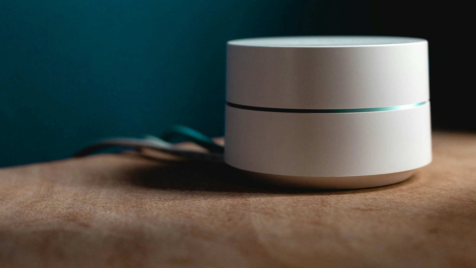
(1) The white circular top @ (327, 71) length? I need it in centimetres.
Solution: Approx. 10.3 cm.
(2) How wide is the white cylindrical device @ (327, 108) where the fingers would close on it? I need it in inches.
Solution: Approx. 4.2 in.
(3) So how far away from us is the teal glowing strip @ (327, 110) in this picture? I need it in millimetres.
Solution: Approx. 456 mm.
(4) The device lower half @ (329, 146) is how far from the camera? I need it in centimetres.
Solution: Approx. 45.5 cm.
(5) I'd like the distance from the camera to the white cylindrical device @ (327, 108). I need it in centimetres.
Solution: Approx. 45.5 cm.
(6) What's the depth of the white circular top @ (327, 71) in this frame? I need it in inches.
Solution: Approx. 17.8 in.
